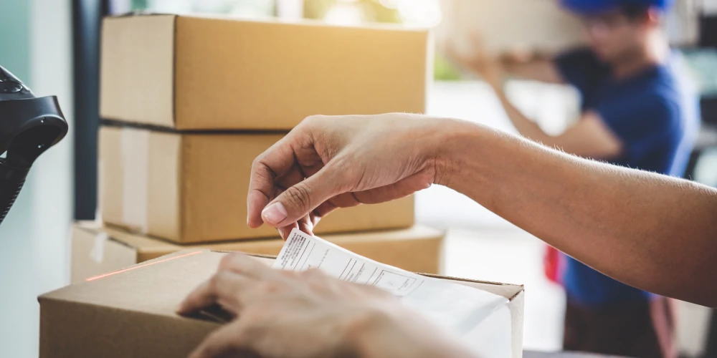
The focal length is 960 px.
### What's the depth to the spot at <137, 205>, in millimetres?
I'd estimate 1988 mm.

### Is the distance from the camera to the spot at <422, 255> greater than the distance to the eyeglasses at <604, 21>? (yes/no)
No

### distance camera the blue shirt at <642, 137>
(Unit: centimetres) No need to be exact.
Looks like 253 cm.

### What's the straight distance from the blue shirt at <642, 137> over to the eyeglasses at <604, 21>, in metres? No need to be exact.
It's about 0.35 m.

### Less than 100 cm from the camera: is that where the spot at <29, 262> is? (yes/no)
No

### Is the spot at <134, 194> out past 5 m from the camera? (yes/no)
No

